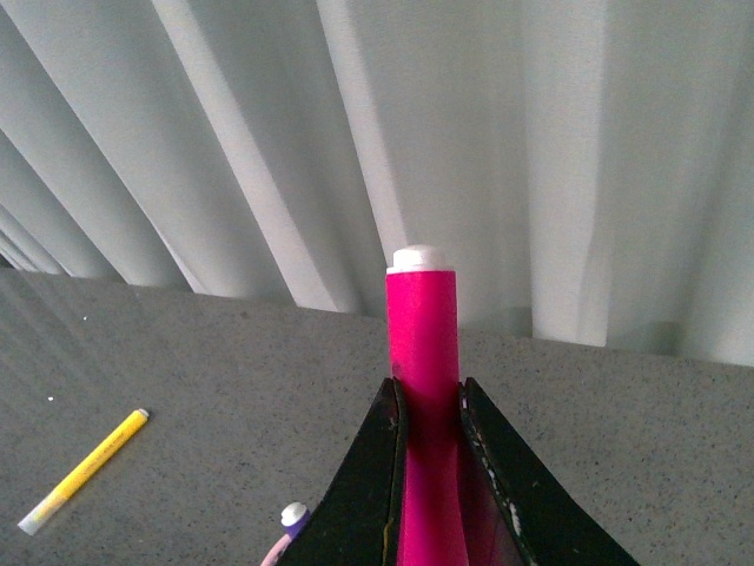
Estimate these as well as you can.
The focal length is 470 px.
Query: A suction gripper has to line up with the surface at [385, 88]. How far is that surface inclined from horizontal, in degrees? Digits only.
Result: 87
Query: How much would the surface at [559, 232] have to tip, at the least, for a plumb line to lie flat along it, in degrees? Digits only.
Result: 4
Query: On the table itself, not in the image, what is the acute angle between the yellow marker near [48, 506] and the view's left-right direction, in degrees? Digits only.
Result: 56
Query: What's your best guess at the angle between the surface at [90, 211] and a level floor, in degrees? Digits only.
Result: 86
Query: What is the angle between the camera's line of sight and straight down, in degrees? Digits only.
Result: 52
